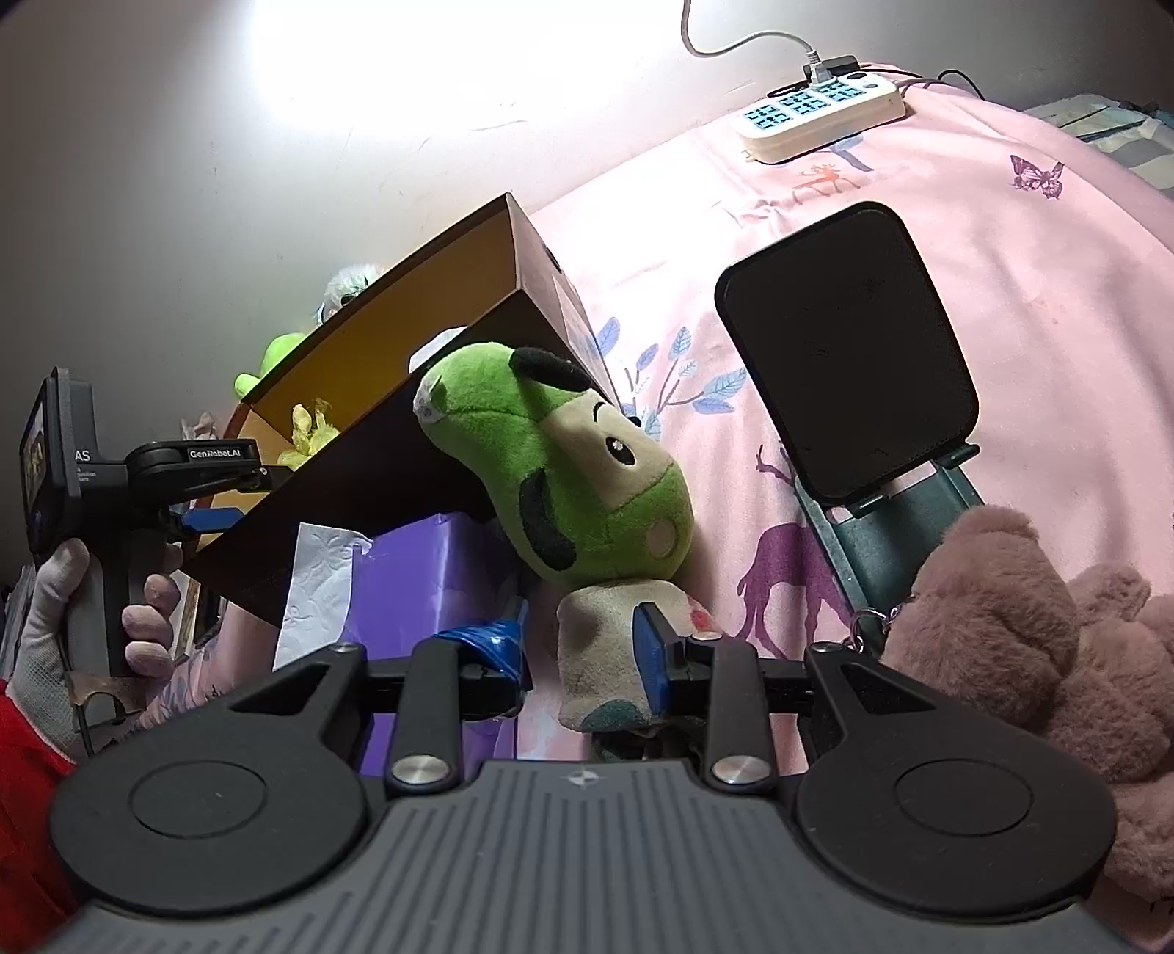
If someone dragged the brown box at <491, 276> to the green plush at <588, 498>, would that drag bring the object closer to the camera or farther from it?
closer
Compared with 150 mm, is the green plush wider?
nope
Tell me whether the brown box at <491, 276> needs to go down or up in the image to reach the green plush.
down
